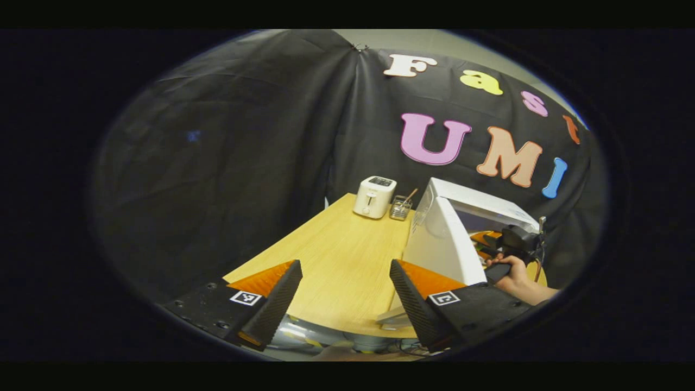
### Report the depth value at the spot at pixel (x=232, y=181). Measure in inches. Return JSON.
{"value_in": 17.5}

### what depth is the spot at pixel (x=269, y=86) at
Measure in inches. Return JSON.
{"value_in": 15.7}

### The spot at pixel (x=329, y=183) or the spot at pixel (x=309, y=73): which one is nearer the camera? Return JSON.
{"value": "spot at pixel (x=309, y=73)"}

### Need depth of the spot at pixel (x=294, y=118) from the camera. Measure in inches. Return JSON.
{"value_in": 21.9}

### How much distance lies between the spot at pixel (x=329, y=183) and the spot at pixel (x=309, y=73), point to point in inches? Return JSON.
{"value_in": 25.4}

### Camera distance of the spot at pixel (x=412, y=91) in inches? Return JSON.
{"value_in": 25.2}

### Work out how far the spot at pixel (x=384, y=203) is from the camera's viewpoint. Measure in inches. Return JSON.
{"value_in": 25.5}

